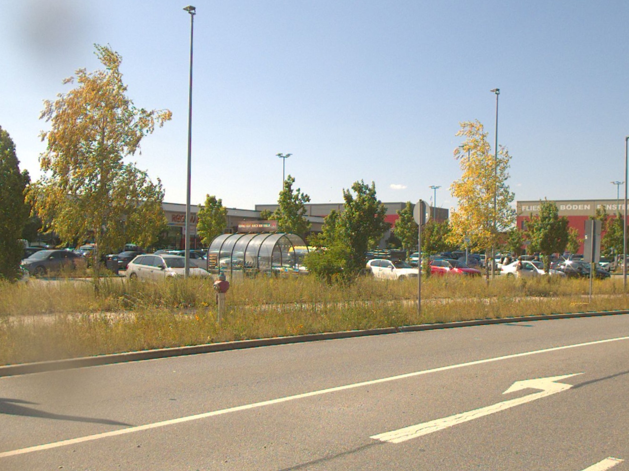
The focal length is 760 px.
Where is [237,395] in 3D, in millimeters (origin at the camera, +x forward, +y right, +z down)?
(7974, -806, 1595)

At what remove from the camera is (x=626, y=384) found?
8859 mm

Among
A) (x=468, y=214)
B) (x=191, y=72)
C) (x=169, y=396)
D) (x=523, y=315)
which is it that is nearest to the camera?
(x=169, y=396)

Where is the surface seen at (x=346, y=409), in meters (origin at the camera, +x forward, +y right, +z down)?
(7.35, 0.31, 1.61)

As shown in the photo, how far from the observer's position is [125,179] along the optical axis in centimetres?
2009

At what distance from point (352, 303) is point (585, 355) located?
7422 millimetres

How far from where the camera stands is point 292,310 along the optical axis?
655 inches

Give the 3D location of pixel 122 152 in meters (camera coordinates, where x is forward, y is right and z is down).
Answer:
(20.44, -5.13, -2.12)

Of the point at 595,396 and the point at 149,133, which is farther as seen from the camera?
the point at 149,133

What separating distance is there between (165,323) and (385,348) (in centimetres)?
407

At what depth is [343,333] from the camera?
1436 cm

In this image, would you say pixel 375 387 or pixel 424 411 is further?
pixel 375 387

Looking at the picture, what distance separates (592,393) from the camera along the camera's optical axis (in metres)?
8.17

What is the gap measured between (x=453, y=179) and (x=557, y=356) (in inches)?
875

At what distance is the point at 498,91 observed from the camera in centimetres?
4249

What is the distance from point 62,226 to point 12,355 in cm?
905

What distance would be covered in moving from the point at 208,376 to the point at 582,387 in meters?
4.40

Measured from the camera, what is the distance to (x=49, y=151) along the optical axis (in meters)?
19.0

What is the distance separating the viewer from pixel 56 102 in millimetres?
18729

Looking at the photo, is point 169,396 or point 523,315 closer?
point 169,396

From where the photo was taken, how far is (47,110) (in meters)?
18.8

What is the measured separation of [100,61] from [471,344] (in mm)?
12295

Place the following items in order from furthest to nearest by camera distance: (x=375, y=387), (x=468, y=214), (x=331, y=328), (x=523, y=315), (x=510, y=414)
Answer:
1. (x=468, y=214)
2. (x=523, y=315)
3. (x=331, y=328)
4. (x=375, y=387)
5. (x=510, y=414)
